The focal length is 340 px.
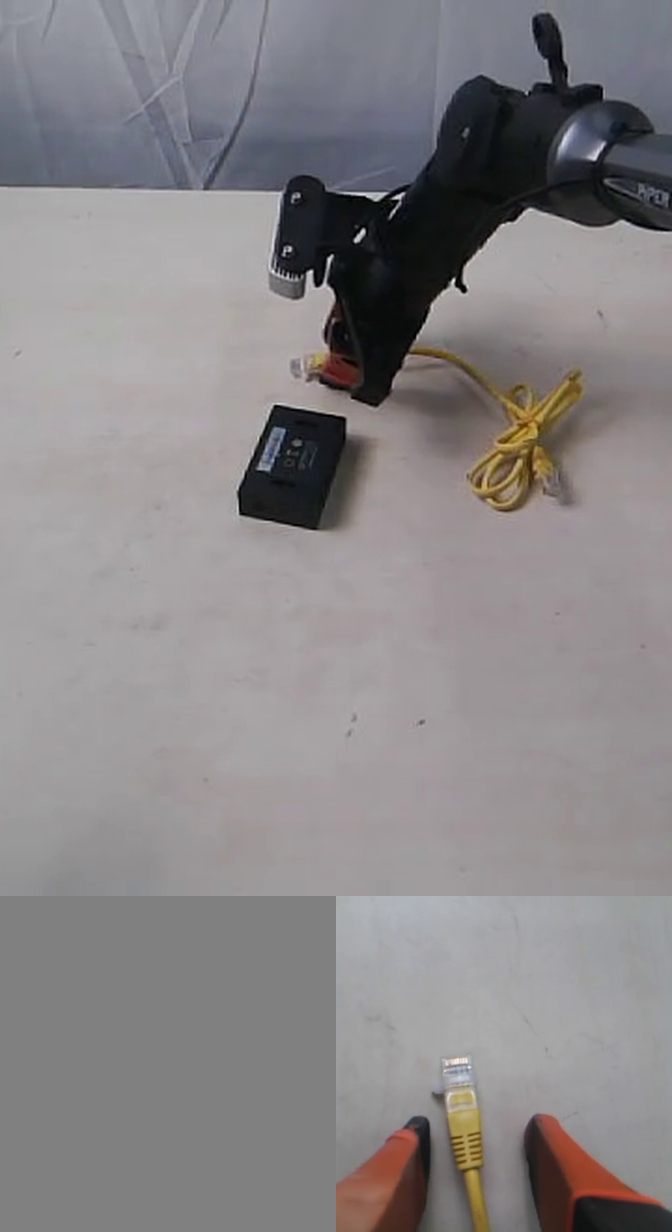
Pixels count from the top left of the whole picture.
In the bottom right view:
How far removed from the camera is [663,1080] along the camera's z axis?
15.3 cm

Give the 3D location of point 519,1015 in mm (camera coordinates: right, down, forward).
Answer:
(6, -19, 139)

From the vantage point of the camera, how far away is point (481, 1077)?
13.5 cm

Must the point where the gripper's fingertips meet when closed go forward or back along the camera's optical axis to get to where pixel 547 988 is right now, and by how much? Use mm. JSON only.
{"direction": "forward", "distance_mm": 22}

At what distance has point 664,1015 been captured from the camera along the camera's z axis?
0.511 ft

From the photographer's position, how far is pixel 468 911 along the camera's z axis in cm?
13.8

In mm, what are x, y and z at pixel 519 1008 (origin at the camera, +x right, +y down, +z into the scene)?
(6, -23, 140)

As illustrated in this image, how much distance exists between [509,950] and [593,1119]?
7.7 cm

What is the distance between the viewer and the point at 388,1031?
127 millimetres

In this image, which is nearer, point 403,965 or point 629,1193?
point 629,1193

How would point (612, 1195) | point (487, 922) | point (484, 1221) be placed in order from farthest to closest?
point (487, 922), point (484, 1221), point (612, 1195)

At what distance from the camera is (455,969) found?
0.136 meters

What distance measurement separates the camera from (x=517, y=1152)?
0.450 ft

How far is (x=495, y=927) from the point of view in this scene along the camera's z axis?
141 millimetres

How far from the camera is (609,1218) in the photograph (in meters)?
0.066

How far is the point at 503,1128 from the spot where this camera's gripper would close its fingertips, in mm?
17

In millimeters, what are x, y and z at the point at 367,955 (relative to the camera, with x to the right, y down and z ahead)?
(-51, -41, 126)

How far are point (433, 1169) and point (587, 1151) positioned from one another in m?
0.061

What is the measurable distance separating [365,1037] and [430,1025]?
0.024 meters

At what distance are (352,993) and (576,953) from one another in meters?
0.092

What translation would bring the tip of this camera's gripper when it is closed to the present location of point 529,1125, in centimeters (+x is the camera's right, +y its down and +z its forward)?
(1.7, -0.5, 0.6)

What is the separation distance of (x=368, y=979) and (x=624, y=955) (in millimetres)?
108

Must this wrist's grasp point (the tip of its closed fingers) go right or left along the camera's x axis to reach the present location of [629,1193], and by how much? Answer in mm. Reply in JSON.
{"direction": "right", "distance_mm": 34}

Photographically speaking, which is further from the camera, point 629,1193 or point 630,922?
point 630,922

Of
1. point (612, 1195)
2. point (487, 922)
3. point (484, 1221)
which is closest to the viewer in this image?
point (612, 1195)

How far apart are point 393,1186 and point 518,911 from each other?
4.64 inches

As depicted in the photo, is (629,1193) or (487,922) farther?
(487,922)
